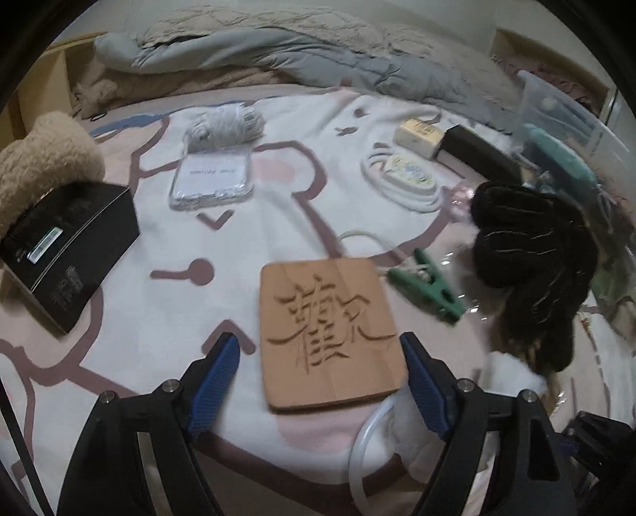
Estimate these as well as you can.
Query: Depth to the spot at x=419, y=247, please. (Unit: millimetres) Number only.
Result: 161
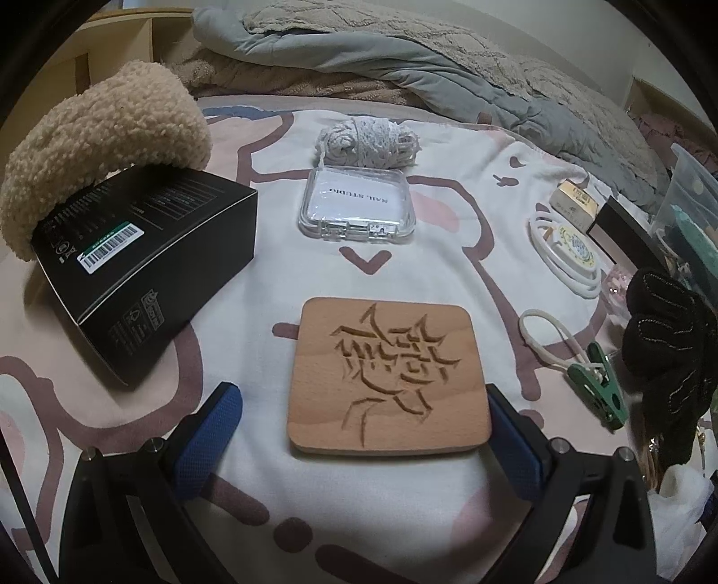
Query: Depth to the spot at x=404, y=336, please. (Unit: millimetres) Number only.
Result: 108
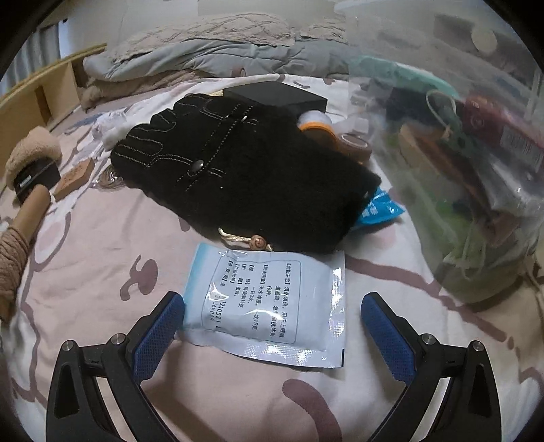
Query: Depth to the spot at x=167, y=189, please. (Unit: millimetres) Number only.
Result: 152
